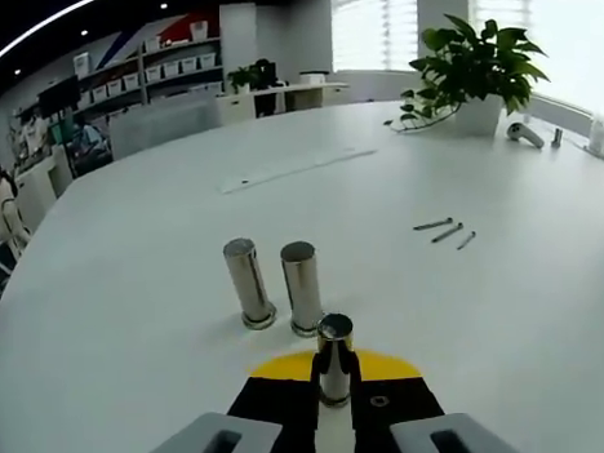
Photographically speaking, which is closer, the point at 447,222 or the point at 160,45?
the point at 447,222

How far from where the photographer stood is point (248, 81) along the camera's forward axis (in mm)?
2896

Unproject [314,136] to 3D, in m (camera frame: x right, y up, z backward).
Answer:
(0.027, 0.216, -0.632)

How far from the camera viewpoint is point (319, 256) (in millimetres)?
249

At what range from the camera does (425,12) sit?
76.37 inches

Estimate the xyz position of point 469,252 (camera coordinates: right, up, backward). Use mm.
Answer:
(160, -25, -228)

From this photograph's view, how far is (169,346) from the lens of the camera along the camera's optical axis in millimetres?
173

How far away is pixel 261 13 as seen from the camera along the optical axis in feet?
13.633

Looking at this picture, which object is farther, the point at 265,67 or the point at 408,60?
the point at 265,67

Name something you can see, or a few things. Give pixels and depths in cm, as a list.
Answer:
- cotter pins (448,232): 25.6 cm
- metal pin (334,358): 9.8 cm

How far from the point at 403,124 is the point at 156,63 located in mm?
4815

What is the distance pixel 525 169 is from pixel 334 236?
0.450m

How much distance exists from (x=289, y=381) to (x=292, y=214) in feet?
0.802

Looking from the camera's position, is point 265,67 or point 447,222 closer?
point 447,222

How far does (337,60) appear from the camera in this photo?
3.574 metres

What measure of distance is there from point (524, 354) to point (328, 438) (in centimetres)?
14.3

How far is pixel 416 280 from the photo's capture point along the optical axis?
207mm

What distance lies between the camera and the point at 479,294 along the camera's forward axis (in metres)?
0.182
